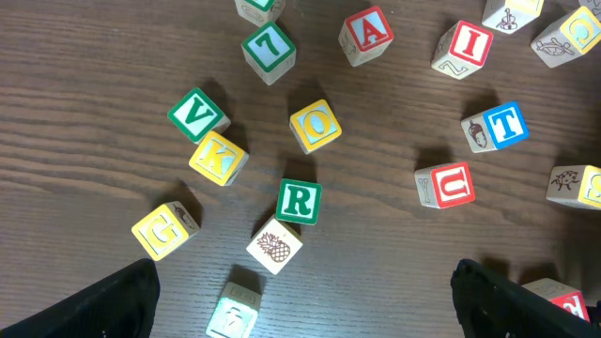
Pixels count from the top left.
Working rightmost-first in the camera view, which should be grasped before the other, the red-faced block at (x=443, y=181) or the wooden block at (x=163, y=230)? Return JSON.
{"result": "the red-faced block"}
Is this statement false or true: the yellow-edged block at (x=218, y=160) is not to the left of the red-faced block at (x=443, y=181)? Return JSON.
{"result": "false"}
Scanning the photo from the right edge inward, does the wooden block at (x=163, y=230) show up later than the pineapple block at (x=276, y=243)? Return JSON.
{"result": "yes"}
